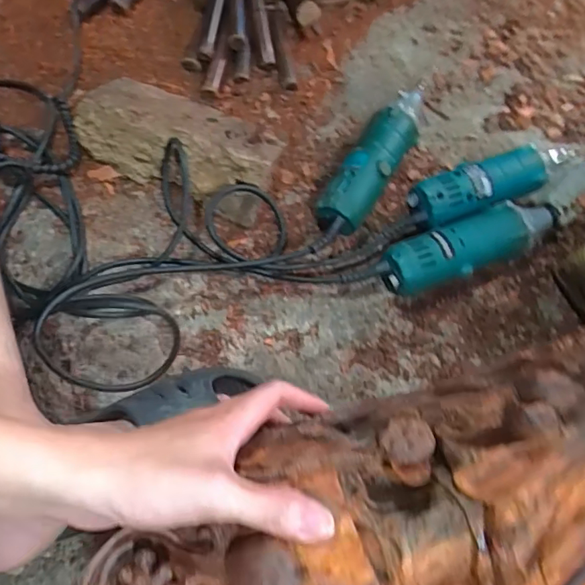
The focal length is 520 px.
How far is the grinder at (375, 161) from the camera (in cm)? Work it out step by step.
Edge pixels: (419, 89), (323, 230)
Physical size ≈ 18.4 cm
Size in pixels = √((419 − 323)² + (230 − 89)²) = 171 px
Depth = focal length × physical size / size in pixels = 520 × 18.4 / 171 = 56.0 cm
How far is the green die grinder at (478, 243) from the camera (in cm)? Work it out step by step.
Edge pixels: (383, 278), (552, 214)
Physical size ≈ 18.2 cm
Size in pixels = √((552 − 383)² + (278 − 214)²) = 181 px
Depth = focal length × physical size / size in pixels = 520 × 18.2 / 181 = 52.3 cm
